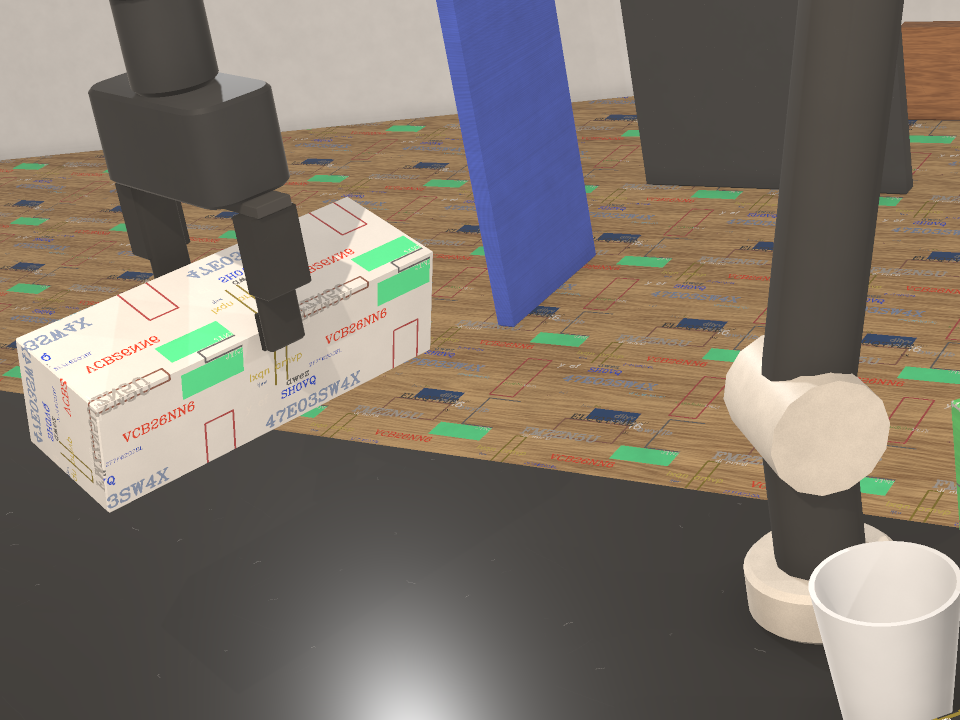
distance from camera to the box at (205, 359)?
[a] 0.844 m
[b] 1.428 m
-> a
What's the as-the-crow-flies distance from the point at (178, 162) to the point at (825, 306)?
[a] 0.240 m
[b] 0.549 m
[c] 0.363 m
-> c
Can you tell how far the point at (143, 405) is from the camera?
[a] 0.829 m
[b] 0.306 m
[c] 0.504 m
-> a
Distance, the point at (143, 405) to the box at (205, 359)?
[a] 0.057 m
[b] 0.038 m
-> b
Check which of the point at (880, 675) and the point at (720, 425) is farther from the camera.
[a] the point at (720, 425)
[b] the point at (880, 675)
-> a
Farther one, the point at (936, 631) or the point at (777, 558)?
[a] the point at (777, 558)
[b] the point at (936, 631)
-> a
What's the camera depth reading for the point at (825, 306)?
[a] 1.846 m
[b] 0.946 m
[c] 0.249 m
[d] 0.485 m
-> b
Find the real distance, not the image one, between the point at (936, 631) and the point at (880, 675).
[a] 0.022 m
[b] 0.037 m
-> b
